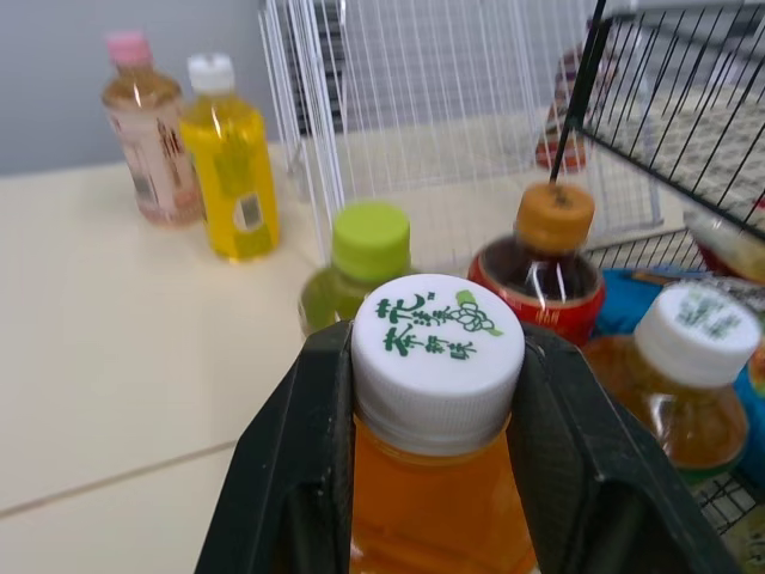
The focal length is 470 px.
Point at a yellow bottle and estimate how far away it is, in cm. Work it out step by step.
Location: (221, 128)
Edges: (203, 55), (255, 255)
Span in pixels = sqrt((255 - 203)**2 + (255 - 55)**2) = 207 px
Real span ~ 15.8 cm
Distance = focal length * real span / span in pixels = 470 * 15.8 / 207 = 35.9 cm
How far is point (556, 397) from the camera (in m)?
0.07
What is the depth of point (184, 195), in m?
0.43
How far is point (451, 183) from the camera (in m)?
0.52
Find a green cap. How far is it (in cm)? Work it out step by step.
Location: (371, 233)
Edges: (332, 241), (409, 241)
Span in pixels = 409 - 332 = 77 px
Real span ~ 2.9 cm
Distance = focal length * real span / span in pixels = 470 * 2.9 / 77 = 17.7 cm
